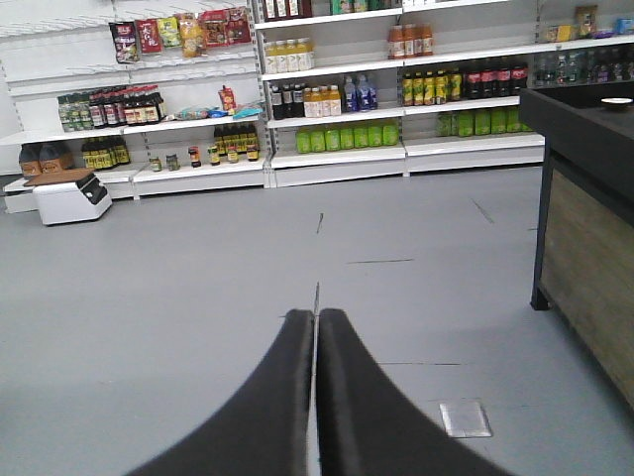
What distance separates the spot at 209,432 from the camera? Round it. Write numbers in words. Seven centimetres.
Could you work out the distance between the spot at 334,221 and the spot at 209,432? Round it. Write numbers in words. Two hundred sixty centimetres.
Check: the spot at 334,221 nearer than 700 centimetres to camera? Yes.
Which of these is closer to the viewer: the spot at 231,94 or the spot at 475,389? The spot at 475,389.
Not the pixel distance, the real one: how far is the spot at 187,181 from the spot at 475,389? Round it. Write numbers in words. Two hundred forty-five centimetres.
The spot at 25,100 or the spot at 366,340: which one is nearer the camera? The spot at 366,340.
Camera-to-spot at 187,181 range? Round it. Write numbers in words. Three hundred thirty-three centimetres.
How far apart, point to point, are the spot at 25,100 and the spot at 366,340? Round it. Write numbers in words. Three hundred twenty-four centimetres.
